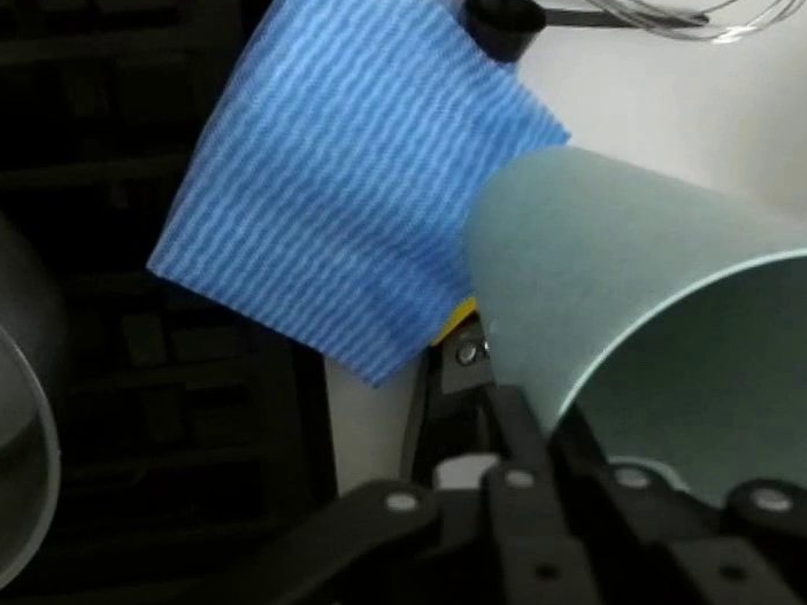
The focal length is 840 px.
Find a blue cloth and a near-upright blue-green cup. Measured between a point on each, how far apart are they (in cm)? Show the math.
Blue cloth: at (373, 117), depth ≈ 35.7 cm
Near-upright blue-green cup: at (755, 344), depth ≈ 21.0 cm
Offset across the image ≈ 13.7 cm
Depth offset = 35.7 - 21.0 = 14.7 cm
Straight-line distance = √(offset across the image² + depth offset²) = √(13.7² + 14.7²) = 20.1 cm
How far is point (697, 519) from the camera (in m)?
0.119
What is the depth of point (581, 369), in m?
0.145
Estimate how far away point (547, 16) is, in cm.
36.1
